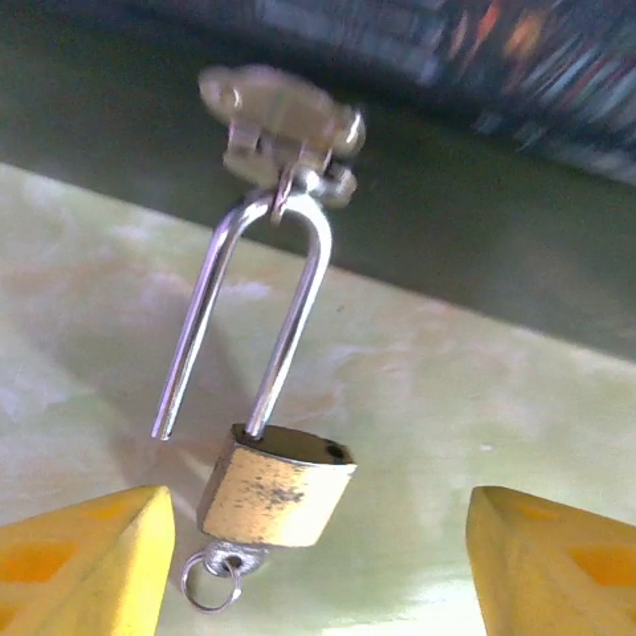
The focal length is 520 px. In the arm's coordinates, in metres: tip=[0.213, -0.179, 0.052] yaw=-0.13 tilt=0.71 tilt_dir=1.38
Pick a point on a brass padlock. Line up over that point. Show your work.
Brass padlock: at (277, 493)
Going straight down, the gripper lands at: (314, 470)
Gap right in the picture ~ -0.008 m
Gap up in the picture ~ -0.005 m
Picture right, in the arm's axes = (cos(yaw), sin(yaw)) = (cos(-0.13), sin(-0.13)) = (0.992, -0.130)
Picture up, in the arm's axes = (-sin(yaw), cos(yaw)) = (0.130, 0.992)
Move = gap right * picture right + gap up * picture up = -0.008 * (0.992, -0.130) + (-0.005) * (0.130, 0.992) = (-0.009, -0.004) m
New position = tip + move = (0.213, -0.179) + (-0.009, -0.004) = (0.204, -0.183) m
Length of the move = sqrt((-0.009)**2 + (-0.004)**2) = 0.010 m
Lined up to begin with (within 0.02 m)? 0.010 < 0.02, so yes
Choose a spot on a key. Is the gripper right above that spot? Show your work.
Key: at (225, 557)
Going straight down, the gripper lands at: (314, 470)
Gap right in the picture ~ -0.021 m
Gap up in the picture ~ -0.022 m
Picture right, in the arm's axes = (cos(yaw), sin(yaw)) = (cos(-0.13), sin(-0.13)) = (0.992, -0.130)
Picture up, in the arm's axes = (-sin(yaw), cos(yaw)) = (0.130, 0.992)
Move = gap right * picture right + gap up * picture up = -0.021 * (0.992, -0.130) + (-0.022) * (0.130, 0.992) = (-0.024, -0.019) m
New position = tip + move = (0.213, -0.179) + (-0.024, -0.019) = (0.189, -0.198) m
Length of the move = sqrt((-0.024)**2 + (-0.019)**2) = 0.031 m
Lined up (within 0.02 m)? 0.031 >= 0.02, so no
